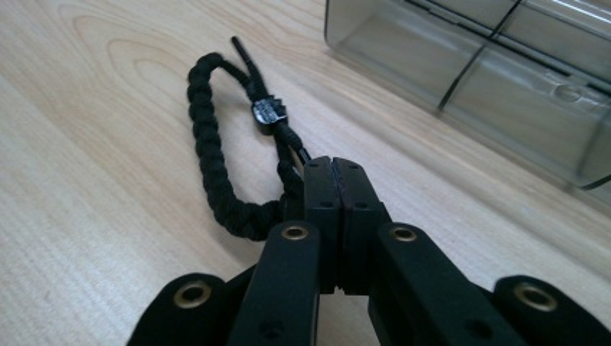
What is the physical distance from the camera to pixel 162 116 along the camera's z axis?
13.7cm

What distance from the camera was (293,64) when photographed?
0.503ft

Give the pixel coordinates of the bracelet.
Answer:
(216, 173)

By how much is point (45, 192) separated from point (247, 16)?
0.411 feet

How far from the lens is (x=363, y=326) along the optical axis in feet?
0.326

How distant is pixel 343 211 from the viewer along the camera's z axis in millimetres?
78

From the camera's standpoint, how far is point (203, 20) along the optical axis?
0.549 feet

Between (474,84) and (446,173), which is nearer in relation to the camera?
(446,173)

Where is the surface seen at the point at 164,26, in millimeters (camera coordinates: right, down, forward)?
(-74, -77, 165)

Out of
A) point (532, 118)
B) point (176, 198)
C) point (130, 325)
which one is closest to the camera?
point (130, 325)

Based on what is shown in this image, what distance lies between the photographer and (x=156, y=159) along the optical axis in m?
0.127

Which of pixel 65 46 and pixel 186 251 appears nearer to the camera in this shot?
pixel 186 251

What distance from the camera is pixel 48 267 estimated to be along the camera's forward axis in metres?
0.106

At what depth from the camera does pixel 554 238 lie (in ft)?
0.374

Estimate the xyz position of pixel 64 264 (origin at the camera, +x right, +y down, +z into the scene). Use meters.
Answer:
(-0.082, 0.031, 0.106)

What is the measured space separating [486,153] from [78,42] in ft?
0.661

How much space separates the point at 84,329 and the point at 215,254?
0.045 meters

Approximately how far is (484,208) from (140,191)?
132 mm
